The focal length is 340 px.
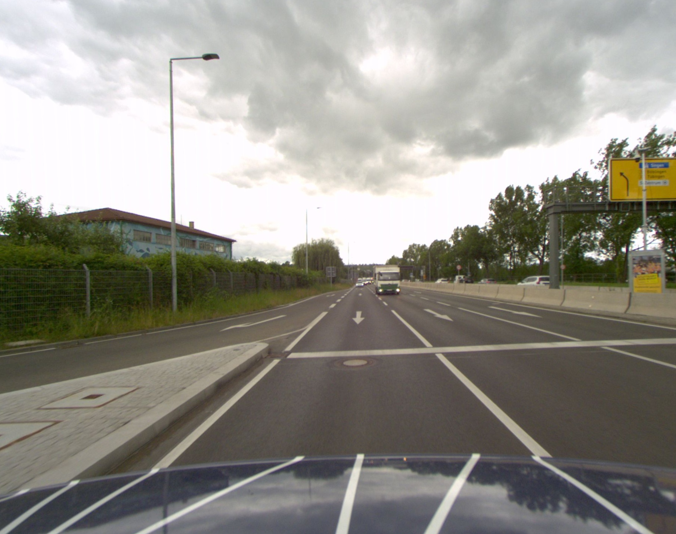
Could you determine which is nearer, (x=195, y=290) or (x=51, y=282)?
(x=51, y=282)

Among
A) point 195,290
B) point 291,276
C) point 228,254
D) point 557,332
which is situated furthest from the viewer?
point 228,254

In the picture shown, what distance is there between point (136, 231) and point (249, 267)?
2947 cm

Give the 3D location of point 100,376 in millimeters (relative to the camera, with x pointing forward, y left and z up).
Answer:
(6987, 4635, -2172)

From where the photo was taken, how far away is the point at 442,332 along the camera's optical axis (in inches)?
459

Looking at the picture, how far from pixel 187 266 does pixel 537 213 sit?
57.1m

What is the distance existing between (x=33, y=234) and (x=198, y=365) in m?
12.9

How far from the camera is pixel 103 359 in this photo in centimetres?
884

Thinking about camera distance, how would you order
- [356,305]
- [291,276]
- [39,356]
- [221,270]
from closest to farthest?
[39,356] < [221,270] < [356,305] < [291,276]

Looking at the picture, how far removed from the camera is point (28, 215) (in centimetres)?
1469

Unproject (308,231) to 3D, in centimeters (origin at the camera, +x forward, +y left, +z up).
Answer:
(4557, 366, 454)

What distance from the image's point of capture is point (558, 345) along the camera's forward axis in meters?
8.49

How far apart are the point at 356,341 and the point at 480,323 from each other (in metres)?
5.93

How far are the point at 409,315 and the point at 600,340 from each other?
9805 millimetres

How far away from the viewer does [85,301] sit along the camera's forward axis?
12.4 m

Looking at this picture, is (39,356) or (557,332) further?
(557,332)

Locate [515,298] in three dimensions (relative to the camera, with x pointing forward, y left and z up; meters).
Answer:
(18.99, -10.36, -1.86)

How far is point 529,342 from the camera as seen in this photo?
912cm

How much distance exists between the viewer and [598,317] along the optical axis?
40.0 ft

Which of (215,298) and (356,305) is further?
(356,305)

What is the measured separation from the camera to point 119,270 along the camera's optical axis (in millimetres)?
13462

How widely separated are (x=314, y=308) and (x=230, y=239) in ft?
137

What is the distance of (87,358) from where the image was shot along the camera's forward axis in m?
9.03
